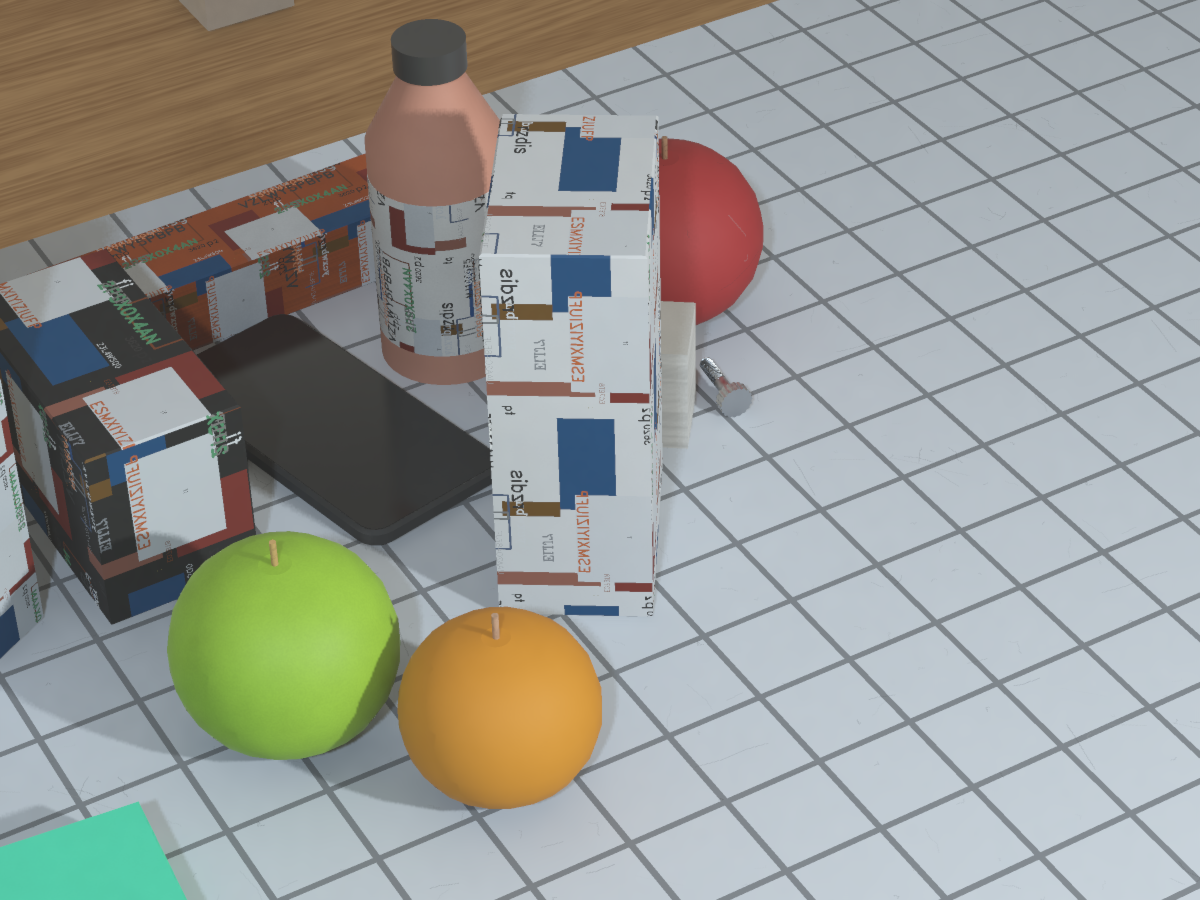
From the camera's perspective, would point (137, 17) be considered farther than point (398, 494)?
Yes

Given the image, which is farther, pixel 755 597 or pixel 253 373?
pixel 253 373

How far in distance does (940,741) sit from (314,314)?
36.9cm

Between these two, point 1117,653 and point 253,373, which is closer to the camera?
point 1117,653

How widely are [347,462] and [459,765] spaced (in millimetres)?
215

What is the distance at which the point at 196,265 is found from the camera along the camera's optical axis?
1.283 metres

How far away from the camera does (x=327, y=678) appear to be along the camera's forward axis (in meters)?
1.052

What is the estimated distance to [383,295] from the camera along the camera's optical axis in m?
1.261

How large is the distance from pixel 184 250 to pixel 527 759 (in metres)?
0.354

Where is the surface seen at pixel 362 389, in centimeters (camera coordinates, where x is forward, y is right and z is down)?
(125.7, -9.9, -2.5)

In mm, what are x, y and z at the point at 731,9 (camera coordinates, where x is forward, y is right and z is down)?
(3019, 132, -441)

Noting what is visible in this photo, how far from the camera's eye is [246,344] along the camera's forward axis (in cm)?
128.4

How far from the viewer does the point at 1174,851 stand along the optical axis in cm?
105.1

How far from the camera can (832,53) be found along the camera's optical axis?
4.844ft

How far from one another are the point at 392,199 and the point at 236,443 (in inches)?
5.44

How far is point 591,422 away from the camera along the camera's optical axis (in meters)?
1.096

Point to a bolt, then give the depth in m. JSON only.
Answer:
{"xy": [729, 393], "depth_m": 1.241}

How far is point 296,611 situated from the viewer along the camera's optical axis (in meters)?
1.051
